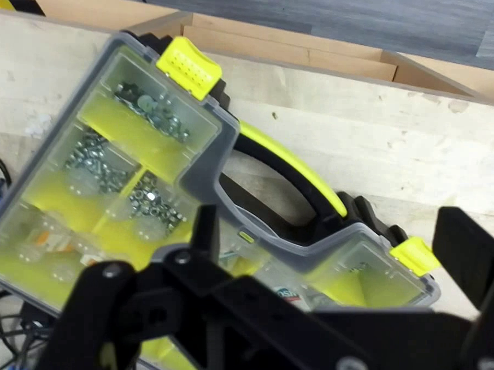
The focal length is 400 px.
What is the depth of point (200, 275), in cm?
10.7
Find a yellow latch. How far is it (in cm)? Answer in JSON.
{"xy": [186, 64], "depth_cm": 33.3}
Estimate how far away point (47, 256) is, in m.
0.446
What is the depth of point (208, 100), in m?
0.350
